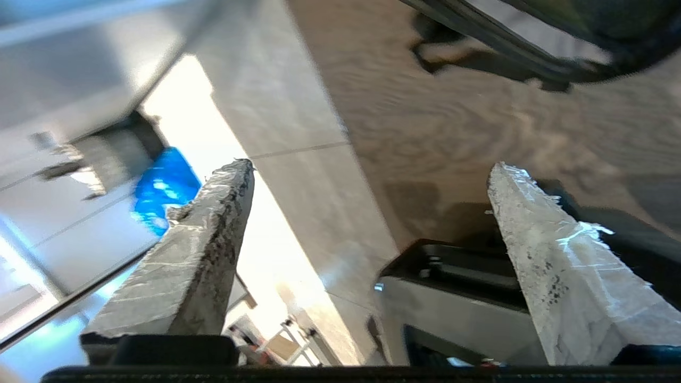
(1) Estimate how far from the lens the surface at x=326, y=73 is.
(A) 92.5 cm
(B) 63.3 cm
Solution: B
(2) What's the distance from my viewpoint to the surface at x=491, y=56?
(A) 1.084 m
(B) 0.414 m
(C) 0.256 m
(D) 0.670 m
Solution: B
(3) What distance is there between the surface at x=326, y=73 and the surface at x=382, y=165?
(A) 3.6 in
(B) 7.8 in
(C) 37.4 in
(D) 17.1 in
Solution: B
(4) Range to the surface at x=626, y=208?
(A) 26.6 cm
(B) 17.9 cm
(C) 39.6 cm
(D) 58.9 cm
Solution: C
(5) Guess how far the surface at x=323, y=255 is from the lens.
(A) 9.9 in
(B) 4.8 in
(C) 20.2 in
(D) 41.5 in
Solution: D
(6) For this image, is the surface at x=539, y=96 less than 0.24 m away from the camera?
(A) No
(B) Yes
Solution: A
